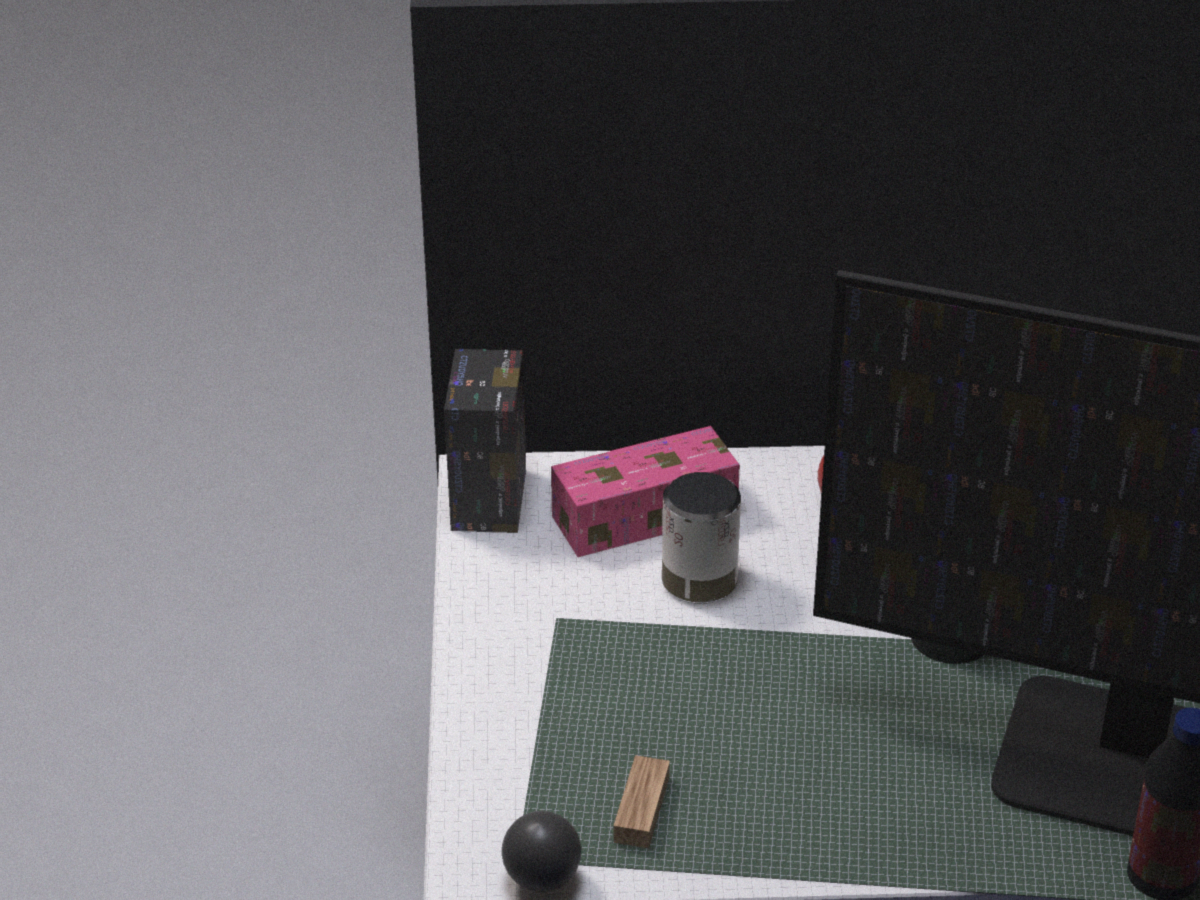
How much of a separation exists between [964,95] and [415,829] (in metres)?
1.408

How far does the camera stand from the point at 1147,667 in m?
1.973

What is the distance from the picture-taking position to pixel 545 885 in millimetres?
1905

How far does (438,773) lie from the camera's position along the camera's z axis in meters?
2.048

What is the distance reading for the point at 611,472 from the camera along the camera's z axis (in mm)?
2288

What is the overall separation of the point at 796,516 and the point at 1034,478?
1.534ft

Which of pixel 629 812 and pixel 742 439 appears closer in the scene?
pixel 629 812

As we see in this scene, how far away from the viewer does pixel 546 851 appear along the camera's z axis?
1.894 metres

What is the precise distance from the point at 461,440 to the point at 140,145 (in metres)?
2.699

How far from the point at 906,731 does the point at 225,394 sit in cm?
220.0

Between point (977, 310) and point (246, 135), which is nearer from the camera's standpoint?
point (977, 310)

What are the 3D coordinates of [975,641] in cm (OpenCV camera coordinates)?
(32.9, 16.8, 202.1)

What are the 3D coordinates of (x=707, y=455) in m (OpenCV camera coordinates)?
(0.108, 0.005, 2.310)

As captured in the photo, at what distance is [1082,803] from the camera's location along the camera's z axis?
2001mm

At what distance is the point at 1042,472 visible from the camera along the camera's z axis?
1.893m

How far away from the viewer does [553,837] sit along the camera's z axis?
6.232 ft

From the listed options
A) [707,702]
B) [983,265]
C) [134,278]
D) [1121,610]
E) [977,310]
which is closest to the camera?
[977,310]

